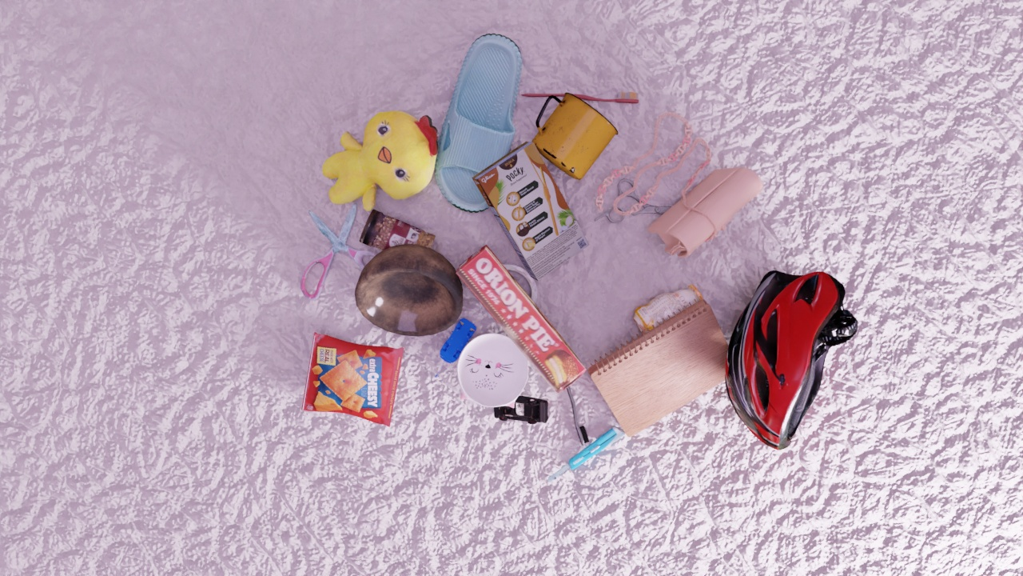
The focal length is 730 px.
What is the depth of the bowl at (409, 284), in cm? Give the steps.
Edges: (354, 292), (463, 292)
Real span across the view ≈ 16.5 cm
Apparent span = 463 - 354 = 109 px
Depth = focal length · real span / apparent span = 730 · 16.5 / 109 = 110.5 cm
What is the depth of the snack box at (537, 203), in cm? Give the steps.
Edges: (501, 158), (564, 262)
Real span across the view ≈ 18.6 cm
Apparent span = √((564 - 501)² + (262 - 158)²) = 122 px
Depth = focal length · real span / apparent span = 730 · 18.6 / 122 = 111.3 cm
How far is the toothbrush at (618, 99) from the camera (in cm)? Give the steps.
Edges: (523, 96), (637, 96)
Real span across the view ≈ 17.9 cm
Apparent span = 637 - 523 = 114 px
Depth = focal length · real span / apparent span = 730 · 17.9 / 114 = 114.6 cm
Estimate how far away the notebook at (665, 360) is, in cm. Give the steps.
Edges: (606, 404), (724, 335)
Real span across the view ≈ 21.5 cm
Apparent span = √((724 - 606)² + (404 - 335)²) = 137 px
Depth = focal length · real span / apparent span = 730 · 21.5 / 137 = 114.6 cm
